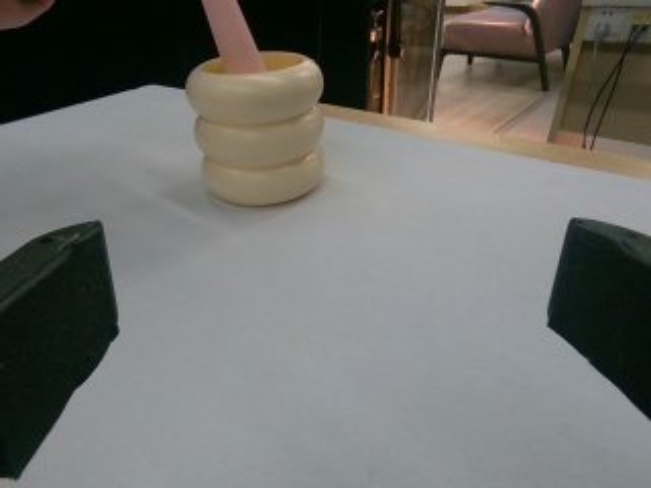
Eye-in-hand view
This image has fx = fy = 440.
<question>The cream ribbed cup at <261, 125> width? No need to be exact. Say it as you would aloud.</question>
<answer>ten centimetres</answer>
<question>how far away is the cream ribbed cup at <261, 125> from the camera in this shot
No need to be exact. Say it as you would aloud.</question>
<answer>thirty-one centimetres</answer>
